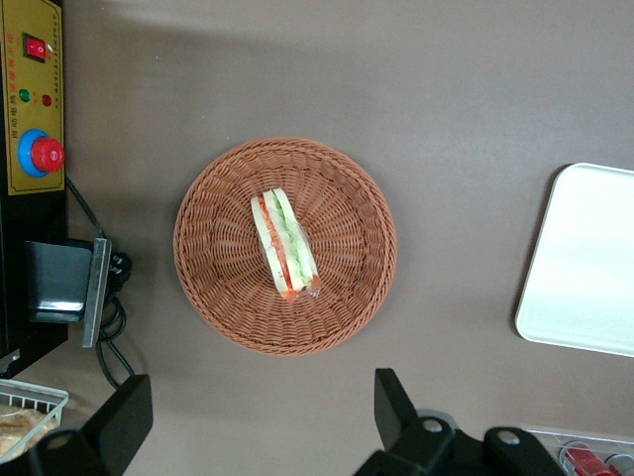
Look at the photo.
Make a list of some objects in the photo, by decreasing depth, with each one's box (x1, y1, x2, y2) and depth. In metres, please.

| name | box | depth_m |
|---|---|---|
| clear plastic container | [525, 427, 634, 476] | 0.609 |
| white plastic basket | [0, 380, 68, 463] | 0.597 |
| white tray | [516, 164, 634, 356] | 0.562 |
| brown wicker basket | [174, 138, 396, 355] | 0.552 |
| wrapped sandwich | [251, 188, 322, 302] | 0.454 |
| black yellow control box | [0, 0, 67, 378] | 0.453 |

